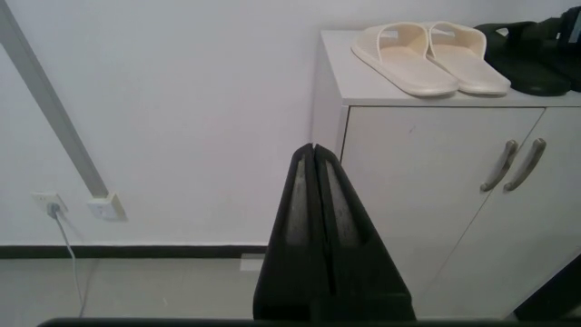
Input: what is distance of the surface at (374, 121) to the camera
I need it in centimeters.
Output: about 30.6 centimeters
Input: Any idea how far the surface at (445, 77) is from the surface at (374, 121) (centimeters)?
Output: about 8.5 centimeters
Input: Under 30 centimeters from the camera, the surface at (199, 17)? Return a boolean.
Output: false
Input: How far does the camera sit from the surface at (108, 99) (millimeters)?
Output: about 541 millimeters
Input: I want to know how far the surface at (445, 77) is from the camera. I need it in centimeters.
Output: about 30.2 centimeters
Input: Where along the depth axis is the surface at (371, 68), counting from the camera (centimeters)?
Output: about 34.6 centimeters
